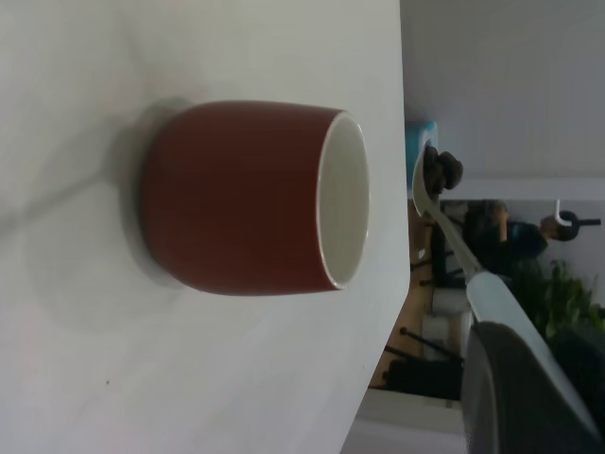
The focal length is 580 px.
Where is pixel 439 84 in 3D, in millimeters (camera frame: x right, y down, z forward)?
(295, -339, 1322)

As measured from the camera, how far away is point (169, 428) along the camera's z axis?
0.294m

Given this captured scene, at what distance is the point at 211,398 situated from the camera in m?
0.330

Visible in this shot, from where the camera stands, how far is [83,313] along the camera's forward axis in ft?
0.772

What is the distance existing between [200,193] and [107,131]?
0.048 meters

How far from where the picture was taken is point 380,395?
246.4 centimetres

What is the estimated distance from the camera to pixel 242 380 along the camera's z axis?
1.195ft

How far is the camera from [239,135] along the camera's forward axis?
239mm

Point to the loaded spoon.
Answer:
[444, 227]

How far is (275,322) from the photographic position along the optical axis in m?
0.406

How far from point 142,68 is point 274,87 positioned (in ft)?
0.461

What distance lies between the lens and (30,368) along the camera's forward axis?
0.696 ft

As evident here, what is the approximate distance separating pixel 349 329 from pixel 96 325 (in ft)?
1.190

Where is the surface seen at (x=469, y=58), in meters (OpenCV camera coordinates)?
(0.345, -0.378, 1.255)

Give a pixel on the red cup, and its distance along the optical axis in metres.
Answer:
[246,200], 0.230 metres

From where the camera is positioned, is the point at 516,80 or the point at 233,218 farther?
the point at 516,80

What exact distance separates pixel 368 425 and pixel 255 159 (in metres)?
2.096

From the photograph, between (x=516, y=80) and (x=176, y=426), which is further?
(x=516, y=80)

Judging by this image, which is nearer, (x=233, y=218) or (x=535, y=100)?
(x=233, y=218)
